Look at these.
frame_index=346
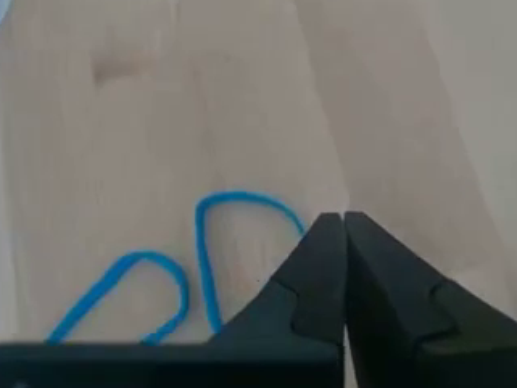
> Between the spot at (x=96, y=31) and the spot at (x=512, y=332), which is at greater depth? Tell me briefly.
The spot at (x=96, y=31) sits farther back.
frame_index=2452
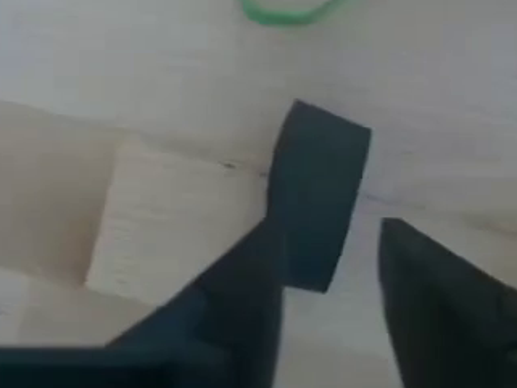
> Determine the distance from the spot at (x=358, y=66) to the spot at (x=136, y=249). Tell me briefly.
I get 8.4cm.
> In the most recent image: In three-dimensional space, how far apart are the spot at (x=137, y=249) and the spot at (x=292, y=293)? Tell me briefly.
Approximately 4.7cm.
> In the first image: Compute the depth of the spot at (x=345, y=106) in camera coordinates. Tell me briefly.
Roughly 20.5cm.
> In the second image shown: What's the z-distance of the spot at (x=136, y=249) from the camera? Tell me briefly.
15.6cm or so.
